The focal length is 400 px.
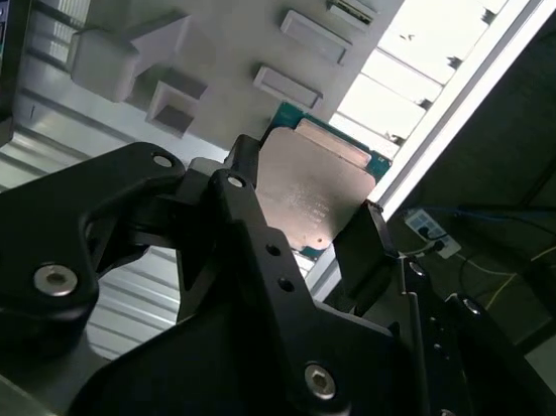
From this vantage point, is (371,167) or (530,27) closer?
(371,167)

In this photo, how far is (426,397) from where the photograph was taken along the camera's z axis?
2.77 inches

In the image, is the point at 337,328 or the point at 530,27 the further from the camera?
the point at 530,27

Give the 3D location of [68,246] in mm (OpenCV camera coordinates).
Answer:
(-35, 6, 67)

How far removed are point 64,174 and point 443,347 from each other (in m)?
0.088

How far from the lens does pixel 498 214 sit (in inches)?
49.23

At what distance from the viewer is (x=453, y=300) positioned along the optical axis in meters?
0.111

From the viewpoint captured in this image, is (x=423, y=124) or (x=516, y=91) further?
(x=516, y=91)

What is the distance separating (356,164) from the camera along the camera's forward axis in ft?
0.459

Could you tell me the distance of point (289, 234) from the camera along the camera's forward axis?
15.5 centimetres

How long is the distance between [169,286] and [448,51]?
0.383 m

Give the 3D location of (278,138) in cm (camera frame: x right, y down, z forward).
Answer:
(0.0, -2.3, 13.4)

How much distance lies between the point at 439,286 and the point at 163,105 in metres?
1.453

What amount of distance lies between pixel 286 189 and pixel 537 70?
124.2 cm

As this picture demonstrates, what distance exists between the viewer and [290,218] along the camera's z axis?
0.151 metres

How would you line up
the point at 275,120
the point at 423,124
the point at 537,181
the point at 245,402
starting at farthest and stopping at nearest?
1. the point at 537,181
2. the point at 423,124
3. the point at 275,120
4. the point at 245,402

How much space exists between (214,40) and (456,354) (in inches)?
12.02

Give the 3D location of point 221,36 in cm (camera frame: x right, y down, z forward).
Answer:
(-4.6, -13.9, 32.2)

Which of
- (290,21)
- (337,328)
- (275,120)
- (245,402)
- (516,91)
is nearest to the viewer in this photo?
(245,402)

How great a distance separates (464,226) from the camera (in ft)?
4.406

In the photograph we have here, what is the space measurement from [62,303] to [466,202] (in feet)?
4.613

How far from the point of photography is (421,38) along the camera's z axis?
322 millimetres

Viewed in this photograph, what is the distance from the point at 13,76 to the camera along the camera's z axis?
0.335 meters
